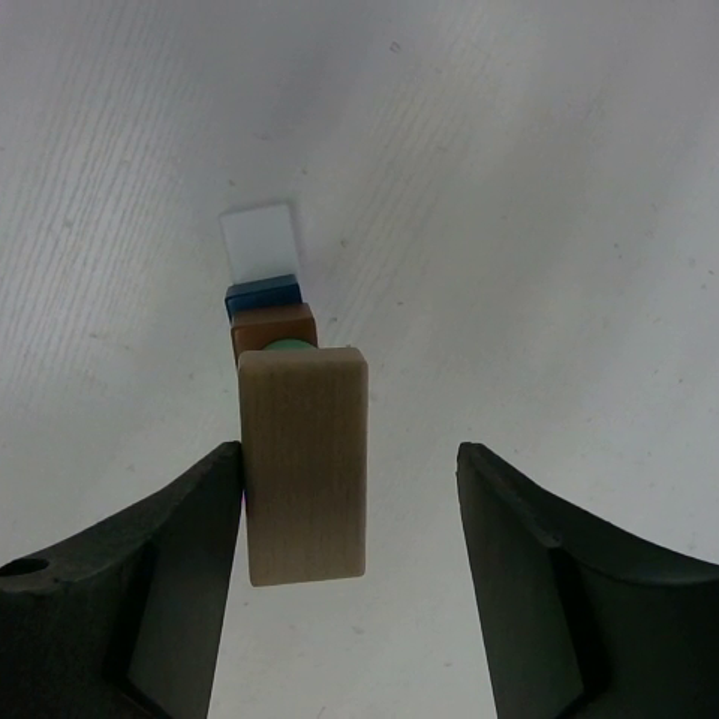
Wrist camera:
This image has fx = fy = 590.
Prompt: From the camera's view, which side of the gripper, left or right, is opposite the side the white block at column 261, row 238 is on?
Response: right

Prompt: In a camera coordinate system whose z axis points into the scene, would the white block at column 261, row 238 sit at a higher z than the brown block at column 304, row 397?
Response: yes

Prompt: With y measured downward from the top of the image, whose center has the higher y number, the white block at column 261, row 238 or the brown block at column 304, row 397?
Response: the brown block

